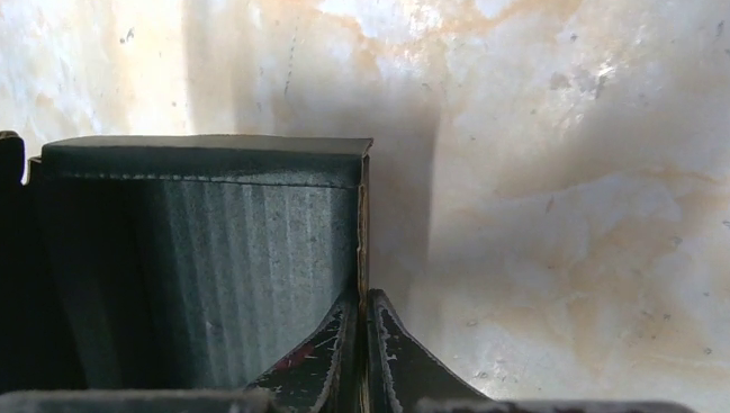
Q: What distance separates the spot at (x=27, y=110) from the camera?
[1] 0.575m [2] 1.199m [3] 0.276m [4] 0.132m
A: [3]
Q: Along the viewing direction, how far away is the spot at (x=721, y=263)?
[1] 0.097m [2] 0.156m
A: [1]
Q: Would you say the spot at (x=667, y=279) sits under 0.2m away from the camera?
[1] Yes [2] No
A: [1]
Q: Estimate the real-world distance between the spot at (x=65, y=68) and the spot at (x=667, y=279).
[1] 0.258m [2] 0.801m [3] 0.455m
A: [1]
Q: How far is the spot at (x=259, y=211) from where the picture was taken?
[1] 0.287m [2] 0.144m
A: [2]
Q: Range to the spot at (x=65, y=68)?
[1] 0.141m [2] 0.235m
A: [2]
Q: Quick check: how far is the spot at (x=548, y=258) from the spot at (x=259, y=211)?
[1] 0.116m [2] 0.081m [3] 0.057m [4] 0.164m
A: [2]
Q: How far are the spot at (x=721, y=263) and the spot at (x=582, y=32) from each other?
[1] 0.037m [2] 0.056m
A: [2]
